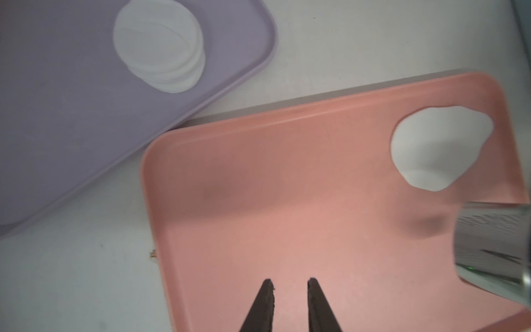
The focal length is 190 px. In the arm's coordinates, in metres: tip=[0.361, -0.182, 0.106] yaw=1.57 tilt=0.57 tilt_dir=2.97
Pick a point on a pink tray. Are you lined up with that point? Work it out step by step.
Pink tray: pixel (287, 172)
Going straight down, the gripper lands at: (265, 236)
Offset right in the picture ~ 0.023 m
Offset up in the picture ~ 0.059 m
Picture right, in the arm's axes = (cos(yaw), sin(yaw)) = (cos(1.57), sin(1.57)) = (0.001, 1.000)
Picture up, in the arm's axes = (-sin(yaw), cos(yaw)) = (-1.000, 0.001)
Move = offset right * picture right + offset up * picture up = 0.023 * (0.001, 1.000) + 0.059 * (-1.000, 0.001) = (-0.059, 0.023) m
Goal = tip + move = (0.361, -0.182) + (-0.059, 0.023) = (0.302, -0.159) m
Length of the move = sqrt((-0.059)**2 + 0.023**2) = 0.063 m
Lined up (within 0.02 m)? 0.063 >= 0.02, so no
